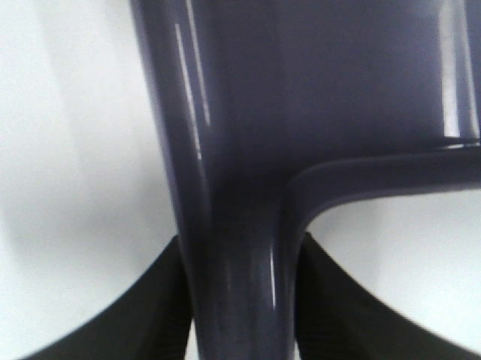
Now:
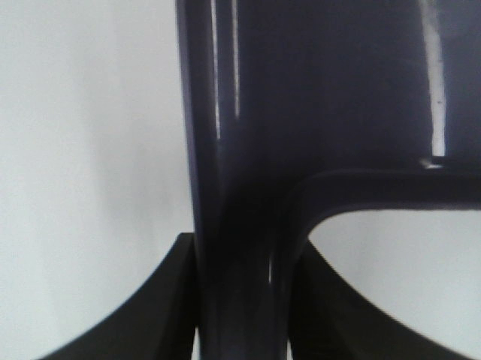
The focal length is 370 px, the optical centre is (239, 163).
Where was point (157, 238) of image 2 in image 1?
[77, 253]
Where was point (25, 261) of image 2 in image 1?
out of view
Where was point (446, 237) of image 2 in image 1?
[458, 231]
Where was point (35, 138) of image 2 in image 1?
out of view
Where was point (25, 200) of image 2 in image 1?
out of view
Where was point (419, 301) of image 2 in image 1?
[422, 309]
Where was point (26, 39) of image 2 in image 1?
out of view
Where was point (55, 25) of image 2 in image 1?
out of view
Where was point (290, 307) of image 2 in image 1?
on the gripper
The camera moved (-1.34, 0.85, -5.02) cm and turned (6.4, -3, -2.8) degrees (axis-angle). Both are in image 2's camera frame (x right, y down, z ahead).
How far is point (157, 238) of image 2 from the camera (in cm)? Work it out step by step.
Same point in image 1: (77, 253)
Lens distortion: small
With the camera's turn undone = (77, 253) rotated by (-6.4, 3, 2.8) degrees = (90, 288)
Disparity in x = 90 - 157 = -67 px
Pixels from centre = 90 - 239 = -149 px
Depth = (focal length · move right - pixels from centre · move ahead) / disparity = (370 · (-1.34) - (-149) · (-5.02)) / (-67) = (-495.8 - 747.98) / (-67) = -1243.78 / (-67) = 18.6 cm
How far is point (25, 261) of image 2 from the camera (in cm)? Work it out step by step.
Same point in image 1: out of view, so can't triangulate
Depth ≈ 19.4 cm
